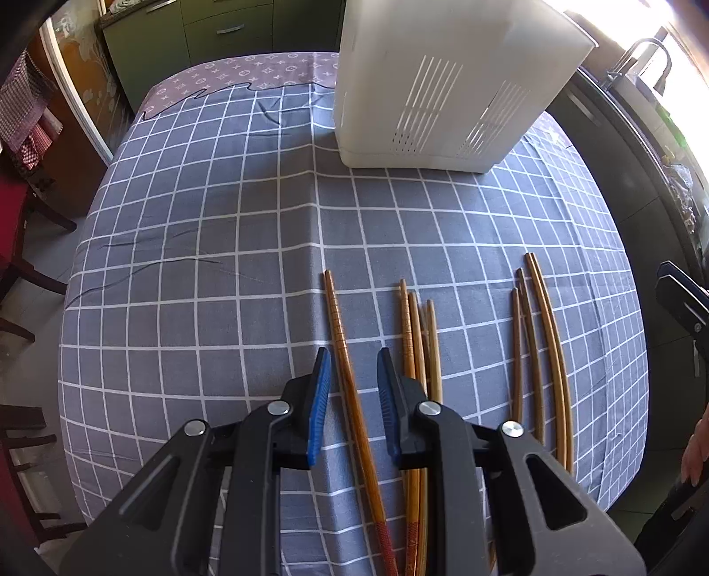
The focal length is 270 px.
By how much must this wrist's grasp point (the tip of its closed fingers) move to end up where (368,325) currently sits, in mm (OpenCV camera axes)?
(9, -16, 15)

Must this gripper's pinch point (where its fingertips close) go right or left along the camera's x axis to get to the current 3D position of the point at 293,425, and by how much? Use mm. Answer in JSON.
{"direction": "left", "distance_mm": 18}

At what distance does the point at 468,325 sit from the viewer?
154 mm

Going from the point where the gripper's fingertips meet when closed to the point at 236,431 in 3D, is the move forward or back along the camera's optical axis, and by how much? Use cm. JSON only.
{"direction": "back", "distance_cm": 6.0}

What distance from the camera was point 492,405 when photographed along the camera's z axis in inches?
5.54

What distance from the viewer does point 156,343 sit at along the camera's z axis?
0.124 m

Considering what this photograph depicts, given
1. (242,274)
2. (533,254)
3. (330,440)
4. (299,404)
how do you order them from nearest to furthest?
(299,404)
(330,440)
(242,274)
(533,254)

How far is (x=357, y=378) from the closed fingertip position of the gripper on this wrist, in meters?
0.012

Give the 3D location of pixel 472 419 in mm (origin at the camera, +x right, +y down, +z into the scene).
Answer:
(71, 76, 137)

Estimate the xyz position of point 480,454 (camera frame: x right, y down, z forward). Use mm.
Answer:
(38, 48, 63)

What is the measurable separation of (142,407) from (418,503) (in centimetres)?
16.5

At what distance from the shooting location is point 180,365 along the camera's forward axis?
4.85 inches

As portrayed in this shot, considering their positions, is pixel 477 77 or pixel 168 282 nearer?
pixel 477 77

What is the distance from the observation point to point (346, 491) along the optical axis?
0.115 m

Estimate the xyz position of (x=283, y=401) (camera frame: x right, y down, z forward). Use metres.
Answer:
(-0.023, 0.037, 0.085)

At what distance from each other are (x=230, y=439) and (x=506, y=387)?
0.157m

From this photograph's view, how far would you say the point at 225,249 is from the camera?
14.7 centimetres

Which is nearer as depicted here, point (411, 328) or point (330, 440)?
point (330, 440)

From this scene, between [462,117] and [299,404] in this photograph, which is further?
[462,117]

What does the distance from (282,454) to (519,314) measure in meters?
0.164

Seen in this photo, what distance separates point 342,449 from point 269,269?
10.5cm

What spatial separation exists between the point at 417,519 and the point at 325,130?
0.890 ft

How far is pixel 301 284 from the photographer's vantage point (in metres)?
0.147

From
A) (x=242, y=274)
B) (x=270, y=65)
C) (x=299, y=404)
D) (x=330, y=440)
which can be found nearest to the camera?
(x=299, y=404)

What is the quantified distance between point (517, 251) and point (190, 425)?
0.724 feet

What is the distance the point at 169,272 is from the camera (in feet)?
0.450

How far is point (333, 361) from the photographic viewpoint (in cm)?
13.7
